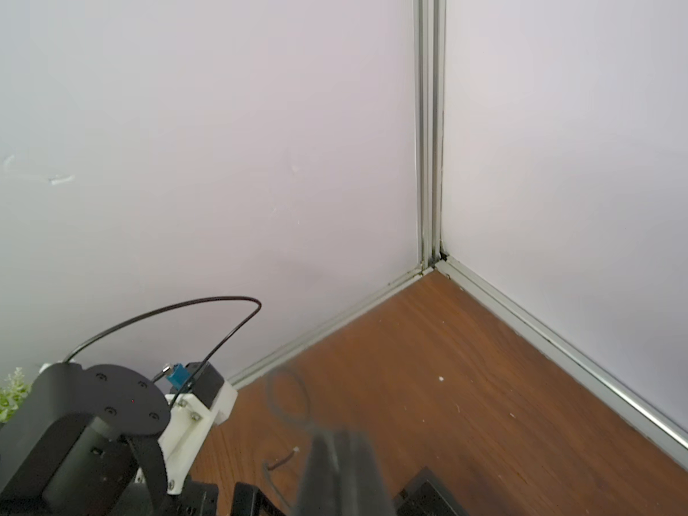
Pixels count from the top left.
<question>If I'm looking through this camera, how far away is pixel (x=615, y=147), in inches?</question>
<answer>15.4 in</answer>
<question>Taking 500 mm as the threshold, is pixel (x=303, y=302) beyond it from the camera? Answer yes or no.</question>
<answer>Yes</answer>
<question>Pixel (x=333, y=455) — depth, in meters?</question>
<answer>0.085 m</answer>
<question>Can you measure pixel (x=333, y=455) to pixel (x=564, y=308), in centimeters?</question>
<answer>53.9 cm</answer>
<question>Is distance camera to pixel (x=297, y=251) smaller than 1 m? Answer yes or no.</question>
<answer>Yes</answer>
